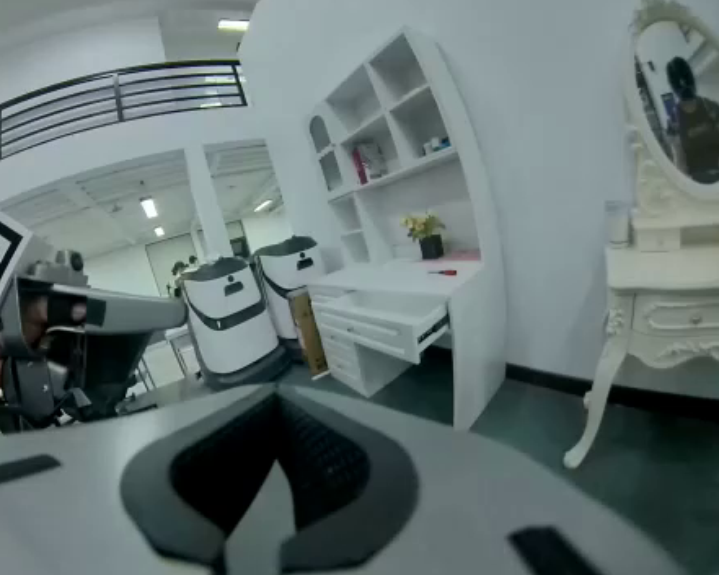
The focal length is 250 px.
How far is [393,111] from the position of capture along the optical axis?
1.160 metres

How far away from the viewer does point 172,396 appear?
1.750 m

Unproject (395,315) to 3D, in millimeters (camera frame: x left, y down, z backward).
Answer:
(-168, 128, -1182)

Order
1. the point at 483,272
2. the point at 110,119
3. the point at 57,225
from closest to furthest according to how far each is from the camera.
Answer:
the point at 483,272 → the point at 110,119 → the point at 57,225

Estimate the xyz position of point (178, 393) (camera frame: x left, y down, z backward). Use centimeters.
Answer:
(161.5, 105.4, -180.4)

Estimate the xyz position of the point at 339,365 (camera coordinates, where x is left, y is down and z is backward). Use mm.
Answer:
(120, 544, -1698)

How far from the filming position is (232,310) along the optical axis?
1661 millimetres

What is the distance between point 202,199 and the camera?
2.106 meters

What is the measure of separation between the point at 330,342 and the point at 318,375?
1.465 ft

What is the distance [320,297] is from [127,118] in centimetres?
287.3

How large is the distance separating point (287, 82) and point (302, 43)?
1.355 ft

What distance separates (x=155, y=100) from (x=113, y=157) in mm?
948

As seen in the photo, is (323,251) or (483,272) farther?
(323,251)

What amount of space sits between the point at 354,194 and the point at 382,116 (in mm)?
514

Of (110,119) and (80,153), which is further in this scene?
(110,119)

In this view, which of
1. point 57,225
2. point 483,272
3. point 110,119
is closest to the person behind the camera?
point 483,272

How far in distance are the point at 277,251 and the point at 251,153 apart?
2.081 m

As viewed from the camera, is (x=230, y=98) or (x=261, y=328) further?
(x=230, y=98)

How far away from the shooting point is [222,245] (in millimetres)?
2287

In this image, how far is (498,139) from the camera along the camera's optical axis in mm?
1089

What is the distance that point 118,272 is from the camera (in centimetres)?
334.1

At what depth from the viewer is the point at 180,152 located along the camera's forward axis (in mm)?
1918

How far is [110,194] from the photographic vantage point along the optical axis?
2.279 m
